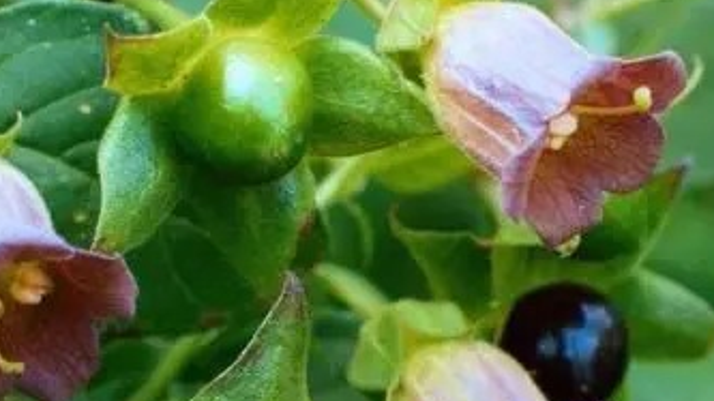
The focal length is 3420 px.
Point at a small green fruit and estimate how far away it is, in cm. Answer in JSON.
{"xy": [245, 110], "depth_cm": 29.7}
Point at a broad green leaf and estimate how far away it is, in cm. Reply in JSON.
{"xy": [35, 91], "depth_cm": 32.1}
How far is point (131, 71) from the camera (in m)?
0.297
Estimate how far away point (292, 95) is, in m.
0.299
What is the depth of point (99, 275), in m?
0.292
